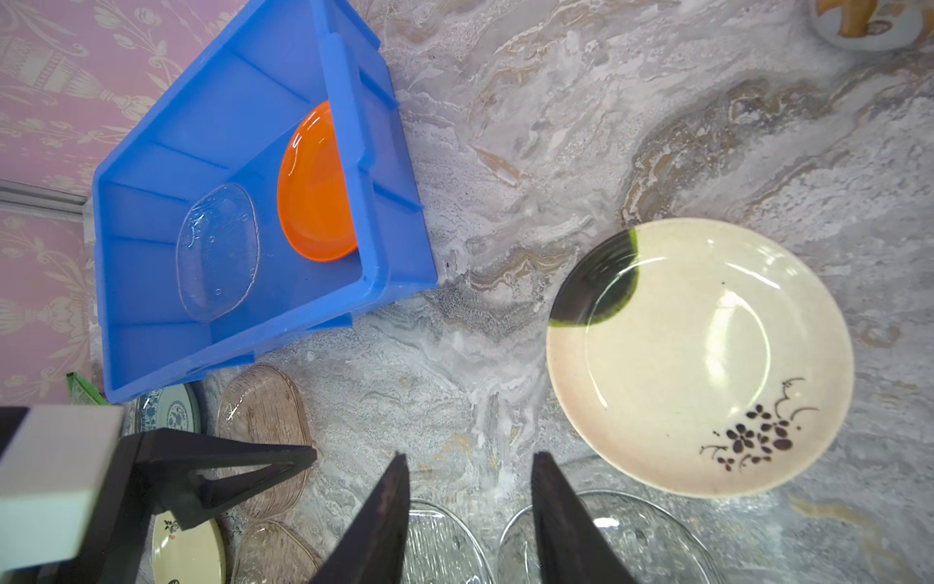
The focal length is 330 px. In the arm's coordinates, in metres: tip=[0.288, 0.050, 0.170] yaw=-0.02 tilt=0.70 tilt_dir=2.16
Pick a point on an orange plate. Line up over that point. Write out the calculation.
Orange plate: at (315, 186)
Where the gripper would land: (556, 383)
Gap right in the image ~ -0.237 m
Gap up in the image ~ 0.166 m
Image right, in the arm's axes = (cos(yaw), sin(yaw)) = (cos(-0.02), sin(-0.02)) = (1.000, -0.020)
Image up, in the arm's axes = (-sin(yaw), cos(yaw)) = (0.020, 1.000)
Move = gap right * image right + gap up * image up = -0.237 * (1.000, -0.020) + 0.166 * (0.020, 1.000) = (-0.234, 0.171) m
Target = tip + move = (0.288, 0.050) + (-0.234, 0.171) = (0.054, 0.221) m
Distance to move = sqrt((-0.234)**2 + 0.171**2) = 0.290 m
Already lined up (within 0.02 m)? 0.290 >= 0.02, so no
